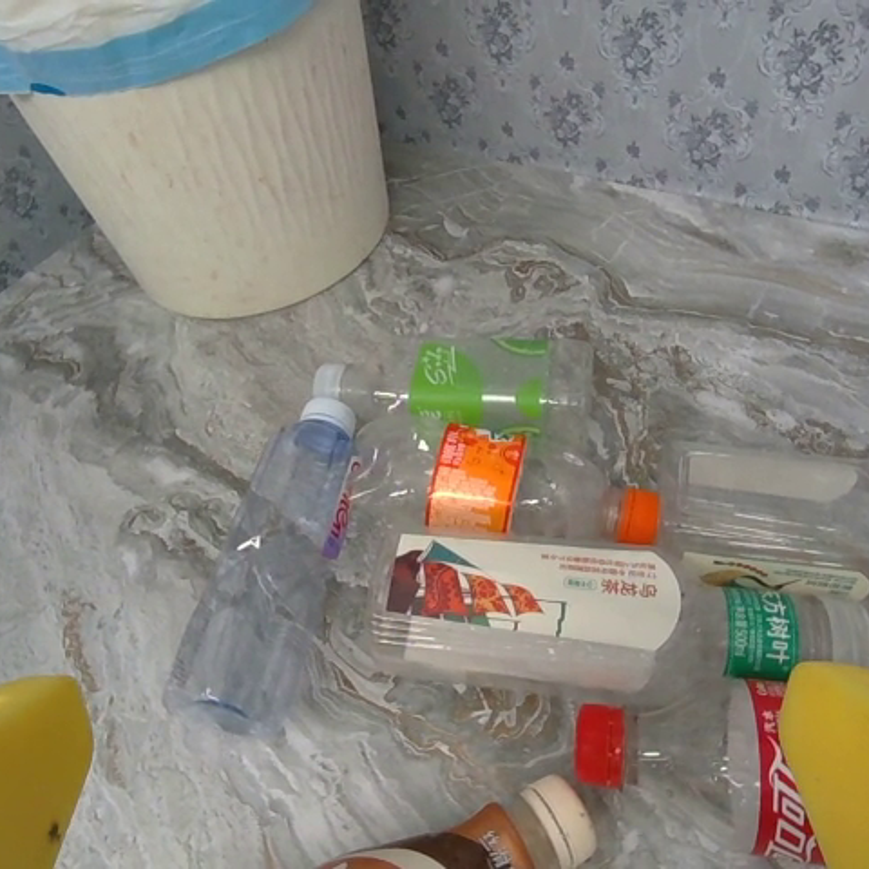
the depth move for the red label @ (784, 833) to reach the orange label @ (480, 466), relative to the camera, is farther
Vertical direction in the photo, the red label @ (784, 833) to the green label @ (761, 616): up.
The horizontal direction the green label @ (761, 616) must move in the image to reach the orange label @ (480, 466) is left.
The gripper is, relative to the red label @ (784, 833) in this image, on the left.
